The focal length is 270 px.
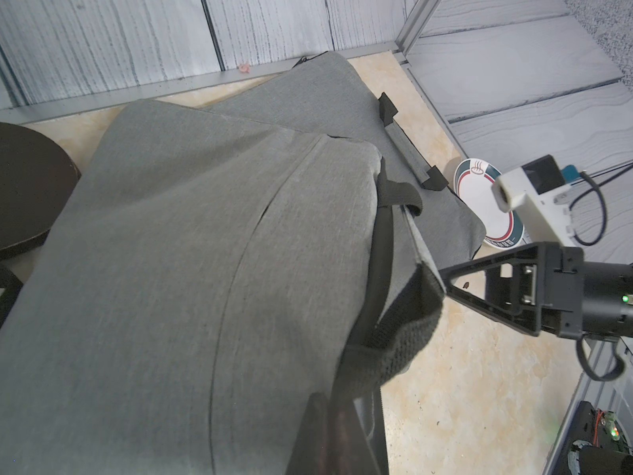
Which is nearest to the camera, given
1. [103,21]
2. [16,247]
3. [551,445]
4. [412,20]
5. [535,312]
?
[535,312]

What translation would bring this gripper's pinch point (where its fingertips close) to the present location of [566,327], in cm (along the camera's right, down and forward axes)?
(17.8, 0.7, 9.3)

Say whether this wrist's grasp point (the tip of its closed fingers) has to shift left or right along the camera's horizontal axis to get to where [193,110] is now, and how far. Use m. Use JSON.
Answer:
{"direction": "left", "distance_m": 0.136}

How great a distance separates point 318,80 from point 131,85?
0.822 feet

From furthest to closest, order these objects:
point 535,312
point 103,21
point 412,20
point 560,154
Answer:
point 412,20, point 560,154, point 103,21, point 535,312

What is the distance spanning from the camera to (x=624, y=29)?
397 mm

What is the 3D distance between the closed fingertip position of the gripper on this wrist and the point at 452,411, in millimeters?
356

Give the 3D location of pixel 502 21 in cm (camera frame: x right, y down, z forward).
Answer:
(33.2, -36.0, 48.2)

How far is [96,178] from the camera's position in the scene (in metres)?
0.254

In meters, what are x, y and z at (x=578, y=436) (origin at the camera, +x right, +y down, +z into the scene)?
(0.411, 0.292, 0.398)

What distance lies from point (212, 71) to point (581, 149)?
2.066ft

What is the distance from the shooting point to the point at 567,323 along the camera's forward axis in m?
0.187

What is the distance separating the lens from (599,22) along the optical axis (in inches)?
16.24

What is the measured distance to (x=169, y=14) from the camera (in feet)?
1.065

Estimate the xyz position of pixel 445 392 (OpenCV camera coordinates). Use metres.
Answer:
(0.177, 0.199, 0.354)

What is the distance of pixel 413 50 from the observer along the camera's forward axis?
1.947 ft

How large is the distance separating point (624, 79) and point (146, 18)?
0.676m

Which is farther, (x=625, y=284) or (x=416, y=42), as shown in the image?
(x=416, y=42)

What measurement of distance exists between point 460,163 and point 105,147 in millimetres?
539

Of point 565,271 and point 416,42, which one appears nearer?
point 565,271

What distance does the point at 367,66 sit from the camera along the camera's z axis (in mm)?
530

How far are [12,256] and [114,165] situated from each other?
111mm

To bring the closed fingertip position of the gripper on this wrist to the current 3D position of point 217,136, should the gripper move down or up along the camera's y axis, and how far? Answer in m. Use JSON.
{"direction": "up", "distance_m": 0.153}

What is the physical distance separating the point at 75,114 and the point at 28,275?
6.94 inches

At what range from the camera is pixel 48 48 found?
0.279 meters

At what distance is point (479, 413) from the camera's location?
363mm

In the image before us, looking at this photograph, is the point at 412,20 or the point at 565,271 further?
the point at 412,20
